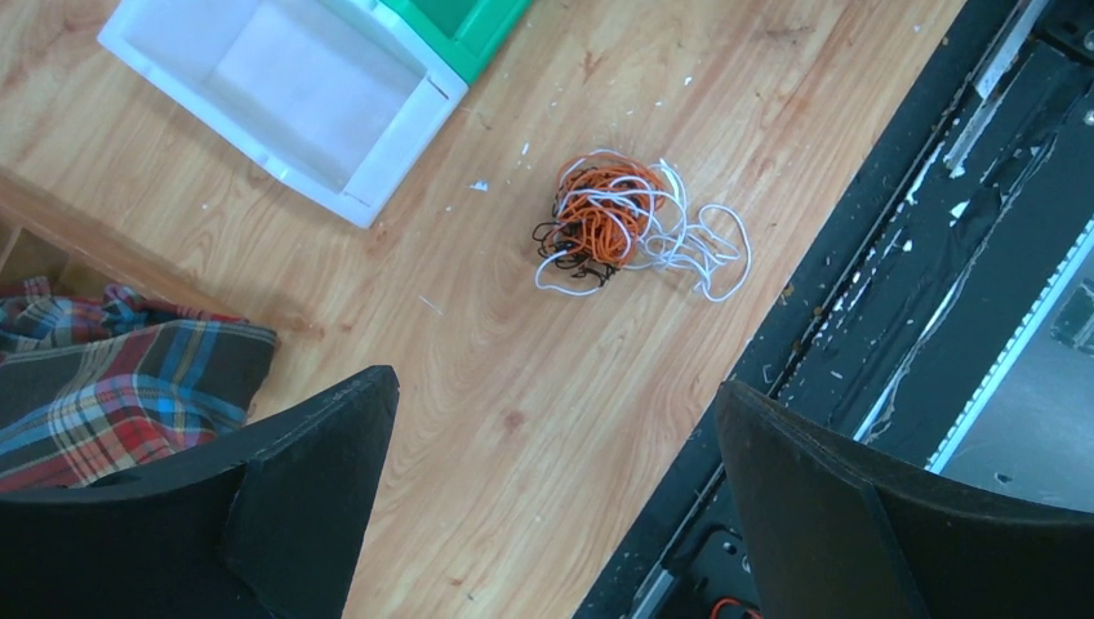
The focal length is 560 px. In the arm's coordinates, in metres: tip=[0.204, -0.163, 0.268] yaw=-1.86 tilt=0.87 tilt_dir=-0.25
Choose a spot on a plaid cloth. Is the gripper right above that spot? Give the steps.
Plaid cloth: at (134, 373)
Going straight down, the gripper lands at: (577, 339)
Error right in the image ≈ -0.232 m
Error up in the image ≈ -0.016 m
Image right, in the arm's axes = (cos(yaw), sin(yaw)) = (cos(-1.86), sin(-1.86)) = (-0.285, -0.958)
Image up, in the arm's axes = (-sin(yaw), cos(yaw)) = (0.958, -0.285)
Move = error right · image right + error up · image up = -0.232 · (-0.285, -0.958) + (-0.016) · (0.958, -0.285) = (0.051, 0.227) m
Target = tip + move = (0.204, -0.163) + (0.051, 0.227) = (0.255, 0.064) m
Length of the move = √(0.051² + 0.227²) = 0.233 m
Lined up (within 0.02 m)? 0.233 ≥ 0.02, so no
